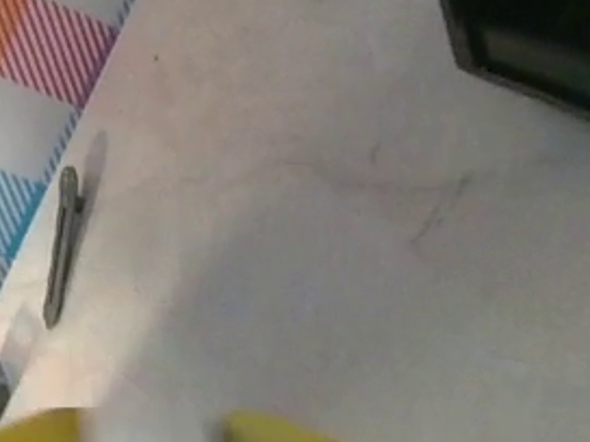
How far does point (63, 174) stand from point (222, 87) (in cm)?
20.6

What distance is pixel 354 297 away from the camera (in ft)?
1.395

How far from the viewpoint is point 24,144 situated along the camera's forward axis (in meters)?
0.812

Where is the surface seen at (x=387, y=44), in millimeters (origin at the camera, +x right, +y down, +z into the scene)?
(48, -94, 460)

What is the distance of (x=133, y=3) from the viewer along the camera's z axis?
0.810 metres

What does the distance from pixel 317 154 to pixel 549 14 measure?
0.154 metres

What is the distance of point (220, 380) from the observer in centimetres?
48.8

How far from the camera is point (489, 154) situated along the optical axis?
0.386 meters

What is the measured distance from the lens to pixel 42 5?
765 mm

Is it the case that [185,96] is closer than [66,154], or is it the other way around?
[185,96]

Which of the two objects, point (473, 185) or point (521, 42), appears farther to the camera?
point (473, 185)

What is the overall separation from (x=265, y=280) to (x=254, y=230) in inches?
1.37

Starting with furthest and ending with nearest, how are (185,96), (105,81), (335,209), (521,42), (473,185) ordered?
(105,81) > (185,96) > (335,209) > (473,185) > (521,42)

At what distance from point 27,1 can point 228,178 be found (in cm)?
34.8

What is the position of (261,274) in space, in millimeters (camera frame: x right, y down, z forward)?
(-20, 29, 487)

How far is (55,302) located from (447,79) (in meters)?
0.395

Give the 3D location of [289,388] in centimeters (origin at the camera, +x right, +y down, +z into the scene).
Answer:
(-0.4, 8.3, 44.1)

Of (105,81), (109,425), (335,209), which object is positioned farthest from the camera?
(105,81)

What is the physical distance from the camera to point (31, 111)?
0.802m

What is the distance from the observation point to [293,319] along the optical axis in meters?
0.455

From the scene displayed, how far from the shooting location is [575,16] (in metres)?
0.359

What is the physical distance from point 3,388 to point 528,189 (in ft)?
1.650

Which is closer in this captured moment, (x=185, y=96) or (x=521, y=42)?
(x=521, y=42)
